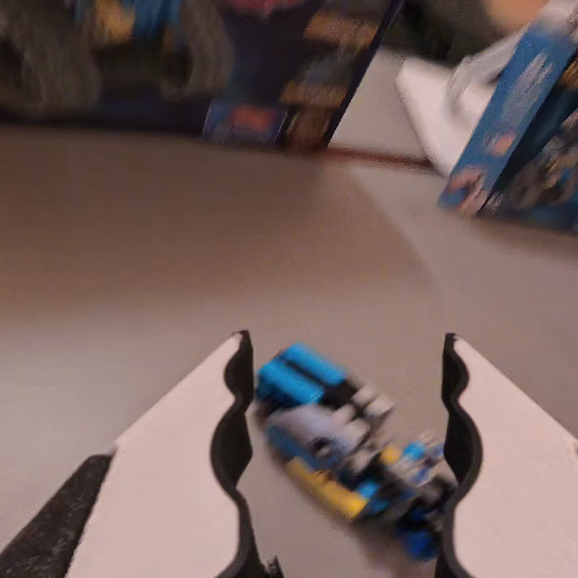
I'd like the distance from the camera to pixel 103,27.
0.287 m

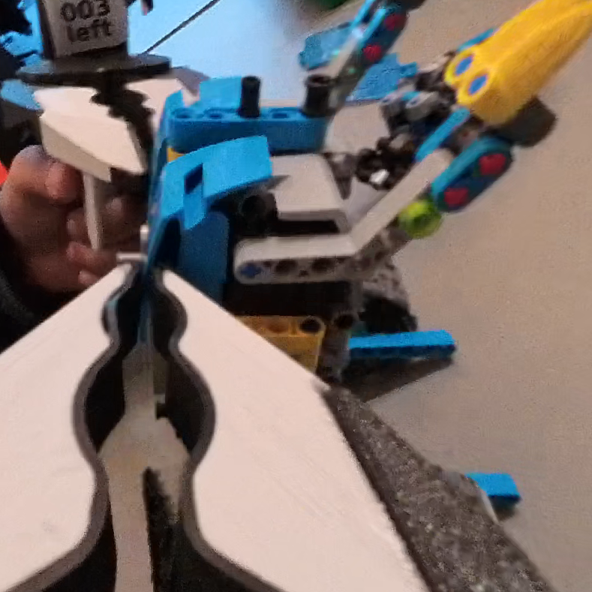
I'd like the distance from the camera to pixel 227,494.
0.076 m

